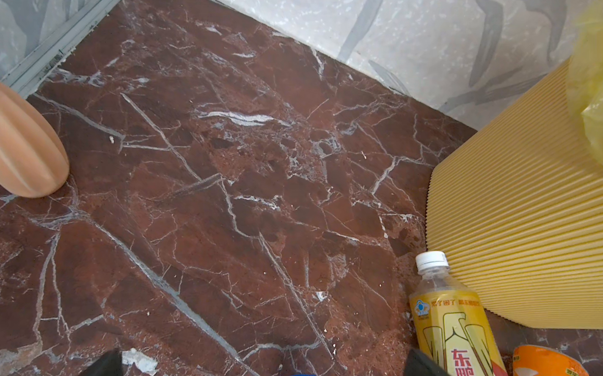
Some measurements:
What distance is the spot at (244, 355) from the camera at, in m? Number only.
0.253
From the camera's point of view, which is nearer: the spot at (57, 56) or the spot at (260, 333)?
spot at (260, 333)
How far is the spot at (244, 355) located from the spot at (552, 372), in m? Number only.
0.317
